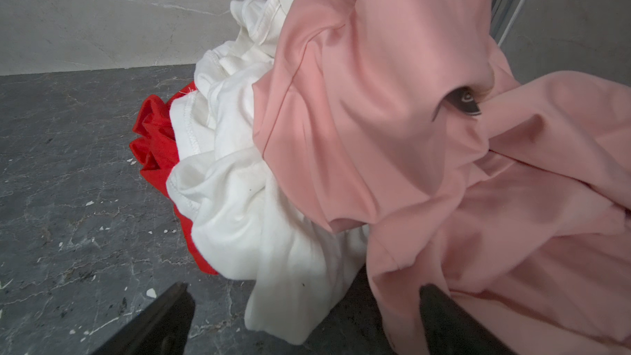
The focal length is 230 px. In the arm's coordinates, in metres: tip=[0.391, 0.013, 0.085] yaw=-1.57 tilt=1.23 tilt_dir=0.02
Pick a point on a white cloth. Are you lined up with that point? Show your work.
White cloth: at (239, 211)
Going straight down, the gripper lands at: (309, 331)
Gap right in the image ≈ -0.038 m
Gap up in the image ≈ 0.046 m
Image right, in the arm's axes = (cos(yaw), sin(yaw)) = (cos(-1.57), sin(-1.57)) = (0.001, -1.000)
Image up, in the arm's axes = (-sin(yaw), cos(yaw)) = (1.000, 0.001)
Move = gap right · image right + gap up · image up = -0.038 · (0.001, -1.000) + 0.046 · (1.000, 0.001) = (0.046, 0.038) m
Target = tip + move = (0.391, 0.013) + (0.046, 0.038) = (0.437, 0.051) m
Length of the move = √(0.046² + 0.038²) = 0.060 m
Lined up (within 0.02 m)? 0.060 ≥ 0.02, so no
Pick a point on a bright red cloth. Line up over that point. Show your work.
Bright red cloth: at (154, 148)
Going straight down, the gripper lands at: (309, 331)
Gap right in the image ≈ -0.126 m
Gap up in the image ≈ 0.114 m
Image right, in the arm's axes = (cos(yaw), sin(yaw)) = (cos(-1.57), sin(-1.57)) = (0.001, -1.000)
Image up, in the arm's axes = (-sin(yaw), cos(yaw)) = (1.000, 0.001)
Move = gap right · image right + gap up · image up = -0.126 · (0.001, -1.000) + 0.114 · (1.000, 0.001) = (0.114, 0.126) m
Target = tip + move = (0.391, 0.013) + (0.114, 0.126) = (0.505, 0.139) m
Length of the move = √(0.114² + 0.126²) = 0.170 m
Lined up before the move (within 0.02 m)? 0.170 ≥ 0.02, so no
